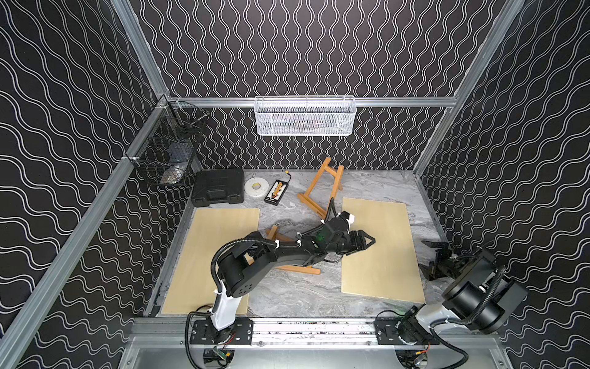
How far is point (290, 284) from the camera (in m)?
0.864
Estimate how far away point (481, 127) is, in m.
0.836
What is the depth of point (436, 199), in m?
1.114
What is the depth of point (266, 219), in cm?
104.4
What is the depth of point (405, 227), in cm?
101.9
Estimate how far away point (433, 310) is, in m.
0.566
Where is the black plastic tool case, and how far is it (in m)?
(211, 187), 1.082 m
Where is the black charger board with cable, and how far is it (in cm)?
(273, 196), 109.8 cm
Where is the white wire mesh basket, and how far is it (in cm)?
(290, 114), 61.0 cm
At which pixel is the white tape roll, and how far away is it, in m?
(256, 188), 1.152 m
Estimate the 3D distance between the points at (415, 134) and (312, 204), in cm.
60.1
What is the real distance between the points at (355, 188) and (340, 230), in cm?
52.5
